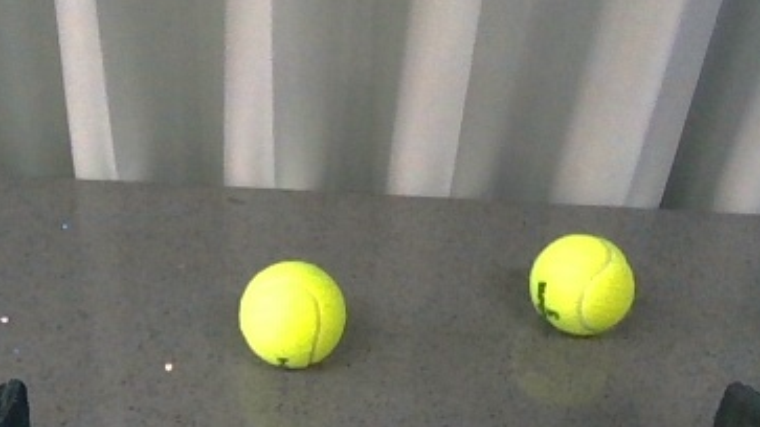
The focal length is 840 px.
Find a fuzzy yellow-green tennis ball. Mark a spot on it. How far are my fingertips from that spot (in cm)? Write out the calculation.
Where the fingertips would meet: pixel (361, 418), depth ≈ 10.2 cm
Fuzzy yellow-green tennis ball: pixel (292, 312), depth ≈ 51.0 cm
Forward = object depth − fingertip depth = 51.0 − 10.2 = 40.8 cm
Right of the fingertips ≈ -0.7 cm
Down from the fingertips ≈ 2.1 cm
Total distance = √(forward² + right² + down²) = √(40.8² + (-0.7)² + 2.1²) = 40.9 cm
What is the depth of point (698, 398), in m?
0.534
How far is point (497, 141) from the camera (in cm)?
73.0
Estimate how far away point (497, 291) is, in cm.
62.8
